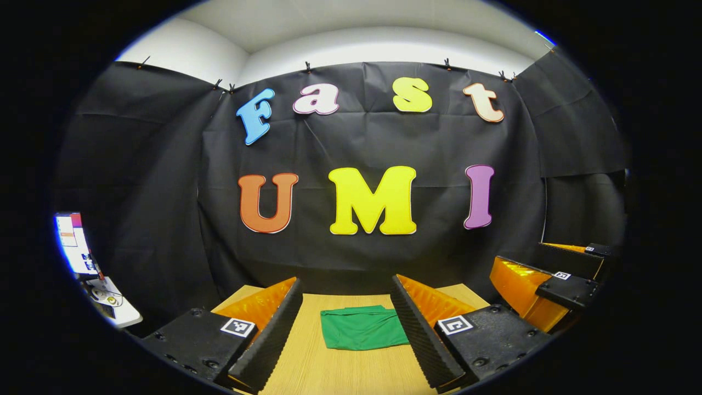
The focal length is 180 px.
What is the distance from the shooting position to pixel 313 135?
657 millimetres

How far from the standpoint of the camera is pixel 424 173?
62.3 cm

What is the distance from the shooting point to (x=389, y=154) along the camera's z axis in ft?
2.080

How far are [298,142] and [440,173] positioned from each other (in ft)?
1.923

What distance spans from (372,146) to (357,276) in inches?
23.29

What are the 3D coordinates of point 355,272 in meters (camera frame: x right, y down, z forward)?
(0.022, 0.330, 0.658)

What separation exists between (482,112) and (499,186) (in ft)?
1.304

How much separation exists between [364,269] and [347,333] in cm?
30.4

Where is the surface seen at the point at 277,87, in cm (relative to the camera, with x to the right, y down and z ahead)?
(-35.8, -63.6, 64.5)

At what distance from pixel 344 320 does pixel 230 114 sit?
1.161 metres

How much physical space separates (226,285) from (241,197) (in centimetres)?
56.1

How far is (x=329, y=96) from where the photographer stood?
644 millimetres

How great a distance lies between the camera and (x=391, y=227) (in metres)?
0.637

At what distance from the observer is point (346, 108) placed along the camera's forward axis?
64.4cm

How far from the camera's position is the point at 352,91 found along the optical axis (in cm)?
63.6

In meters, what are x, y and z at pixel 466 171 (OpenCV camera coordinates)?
(0.475, -0.131, 0.589)

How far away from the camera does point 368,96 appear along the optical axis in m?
0.630

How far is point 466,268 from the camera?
60.6 centimetres
